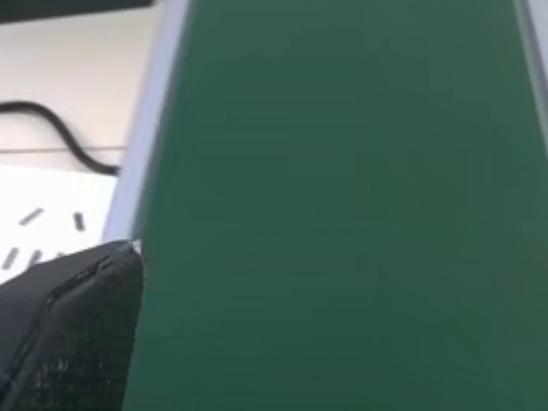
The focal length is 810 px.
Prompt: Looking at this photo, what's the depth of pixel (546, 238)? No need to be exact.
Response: 14 cm

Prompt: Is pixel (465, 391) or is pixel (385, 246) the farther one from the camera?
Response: Pixel (385, 246)

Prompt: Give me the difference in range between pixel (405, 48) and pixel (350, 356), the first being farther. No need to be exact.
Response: 5 cm

